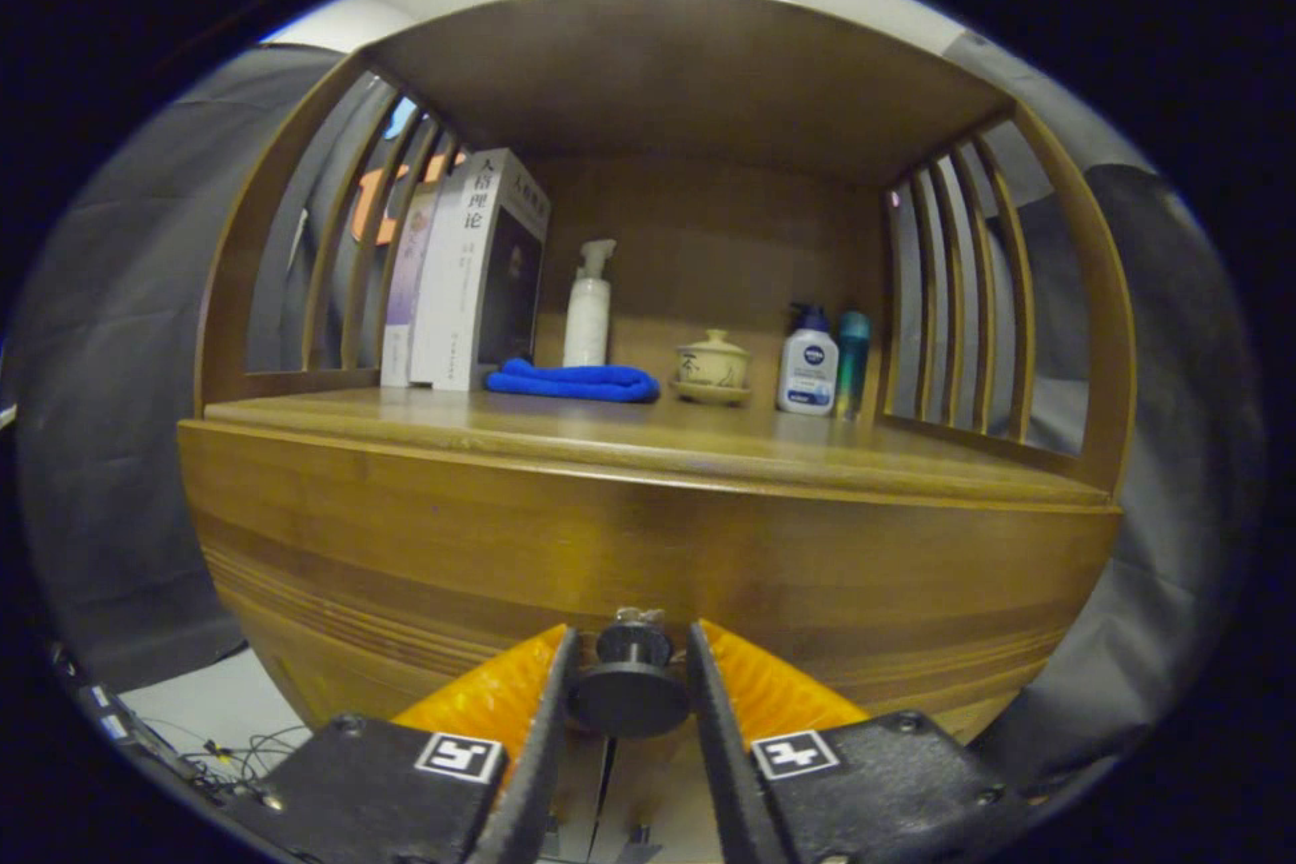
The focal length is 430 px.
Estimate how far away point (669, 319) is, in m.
0.463
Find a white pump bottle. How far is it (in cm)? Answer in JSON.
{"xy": [587, 306], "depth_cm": 42.3}
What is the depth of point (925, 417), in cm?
35.2
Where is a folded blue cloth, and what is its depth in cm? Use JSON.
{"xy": [573, 382], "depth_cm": 34.0}
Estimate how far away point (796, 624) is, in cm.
13.4
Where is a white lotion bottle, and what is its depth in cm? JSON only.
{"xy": [808, 363], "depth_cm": 42.5}
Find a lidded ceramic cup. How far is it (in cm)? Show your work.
Position in the image: (713, 365)
Edge pixels: (678, 362), (748, 370)
Span in pixels = sqrt((748 - 678)^2 + (370 - 362)^2) = 70 px
True span: about 6.9 cm
Depth = focal length * true span / span in pixels = 430 * 6.9 / 70 = 42.4 cm
